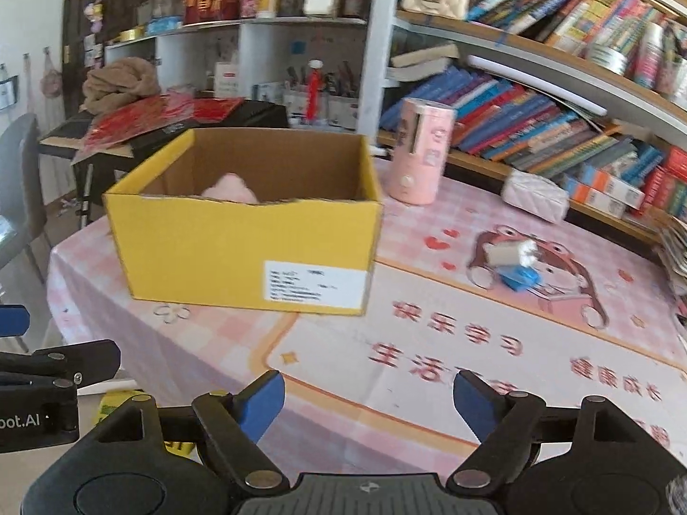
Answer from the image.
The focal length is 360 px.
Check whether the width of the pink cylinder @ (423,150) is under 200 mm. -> Yes.
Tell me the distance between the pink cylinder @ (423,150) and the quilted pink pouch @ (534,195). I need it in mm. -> About 234 mm.
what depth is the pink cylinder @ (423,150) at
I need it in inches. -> About 19.3 in.
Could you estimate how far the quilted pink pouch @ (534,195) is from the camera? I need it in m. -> About 0.569 m.
